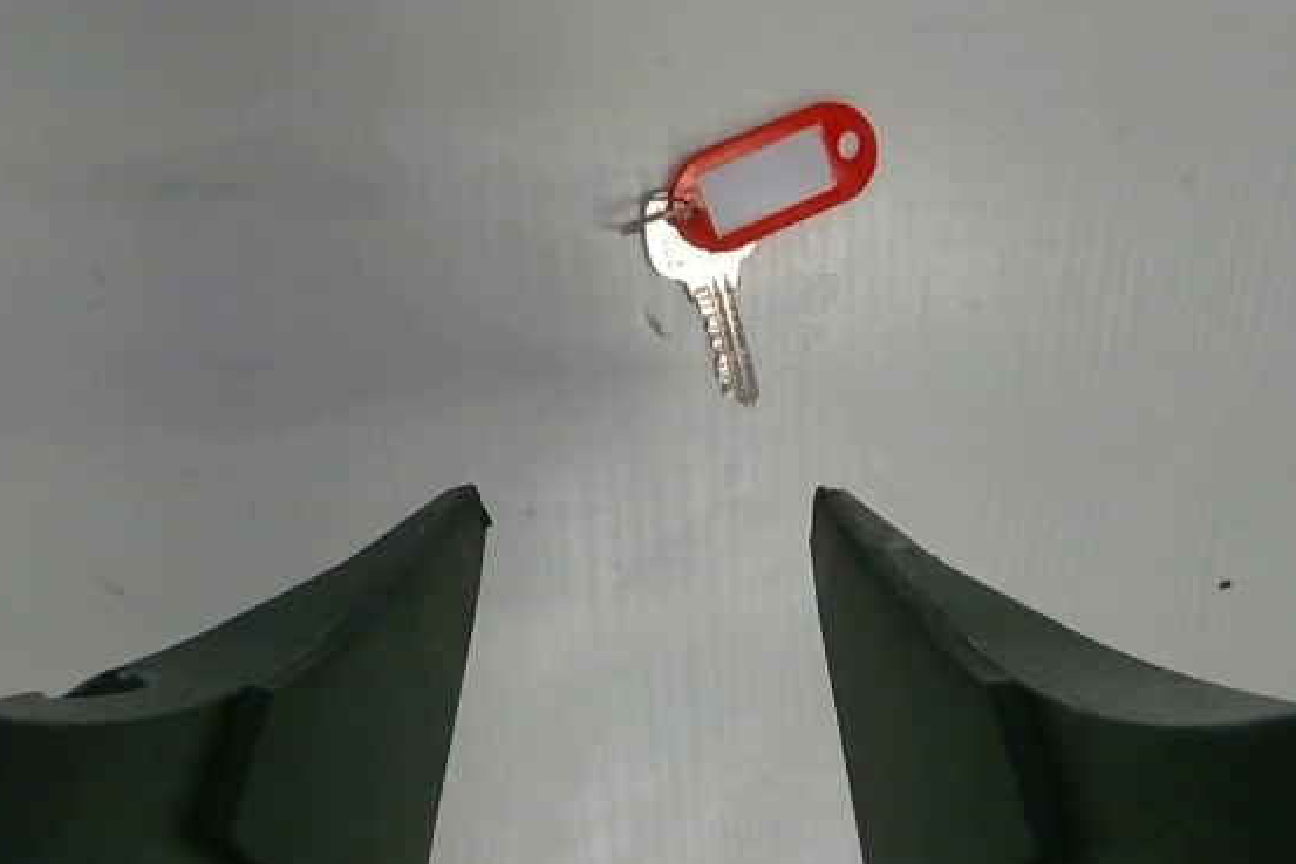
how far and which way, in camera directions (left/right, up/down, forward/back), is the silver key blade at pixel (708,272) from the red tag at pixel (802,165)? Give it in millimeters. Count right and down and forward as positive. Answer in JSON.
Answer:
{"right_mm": -20, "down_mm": 23, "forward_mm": 2}
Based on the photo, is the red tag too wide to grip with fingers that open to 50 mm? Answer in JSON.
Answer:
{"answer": false}
